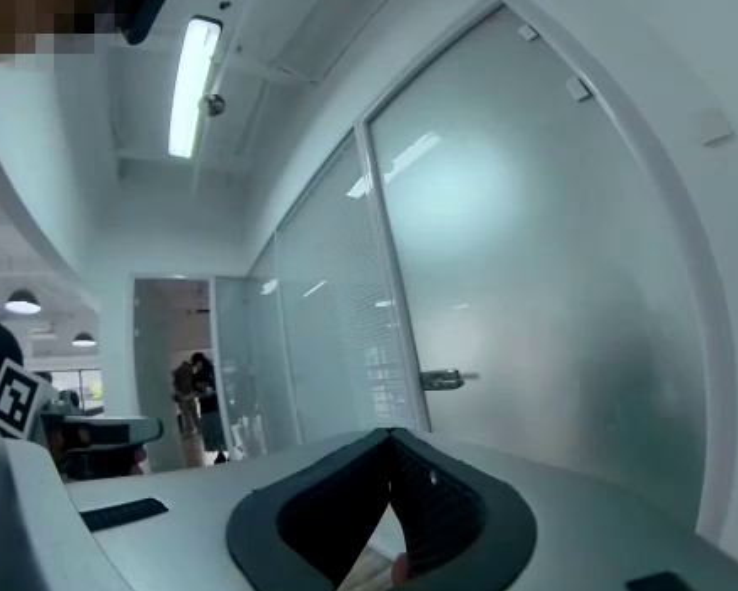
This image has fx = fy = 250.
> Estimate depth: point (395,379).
~98.9 centimetres
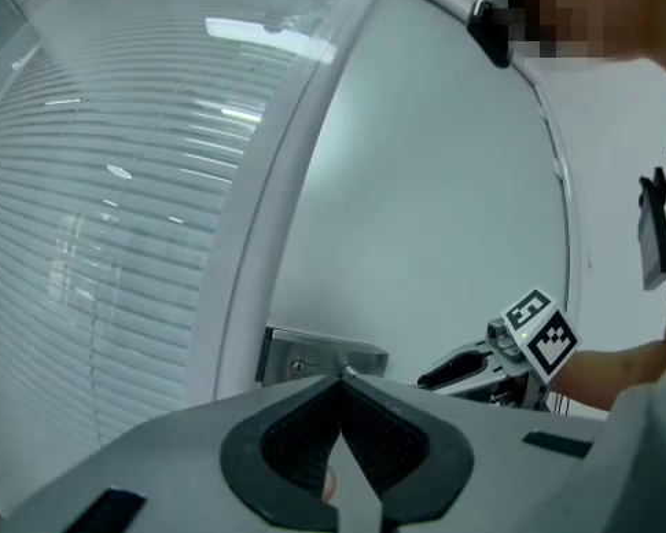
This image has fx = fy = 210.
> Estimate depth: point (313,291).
~27.2 centimetres
